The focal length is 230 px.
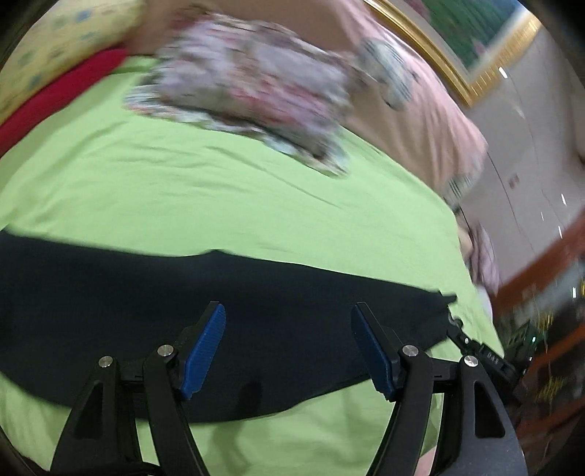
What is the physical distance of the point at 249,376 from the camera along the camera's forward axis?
183 millimetres

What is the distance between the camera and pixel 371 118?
1.734 ft

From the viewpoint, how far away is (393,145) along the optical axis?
59.9 centimetres

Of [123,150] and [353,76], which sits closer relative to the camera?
[123,150]

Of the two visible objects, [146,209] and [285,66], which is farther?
[285,66]

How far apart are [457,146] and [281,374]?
0.945 metres

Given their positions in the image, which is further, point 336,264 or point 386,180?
point 386,180

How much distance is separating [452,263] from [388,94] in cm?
55.0

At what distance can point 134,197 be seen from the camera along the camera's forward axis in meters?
0.222

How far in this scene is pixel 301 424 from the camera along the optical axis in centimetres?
18.5

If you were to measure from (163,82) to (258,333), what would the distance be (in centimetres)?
48.4

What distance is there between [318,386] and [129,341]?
0.625 feet

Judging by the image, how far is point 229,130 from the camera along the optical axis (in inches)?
14.70

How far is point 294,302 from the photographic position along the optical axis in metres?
0.240

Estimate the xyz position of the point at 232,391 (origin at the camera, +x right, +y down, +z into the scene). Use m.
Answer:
(-0.050, 0.131, 0.169)

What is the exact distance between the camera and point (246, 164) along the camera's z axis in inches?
13.85

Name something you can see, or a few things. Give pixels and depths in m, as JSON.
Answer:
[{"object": "green bed sheet", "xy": [219, 198], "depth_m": 0.291}, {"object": "floral pillow", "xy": [252, 84], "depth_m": 0.346}, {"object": "pink headboard cushion", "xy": [413, 95], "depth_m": 0.495}, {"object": "black pants", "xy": [154, 300], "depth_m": 0.169}]

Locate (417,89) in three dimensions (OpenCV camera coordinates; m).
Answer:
(0.404, -0.488, 0.491)
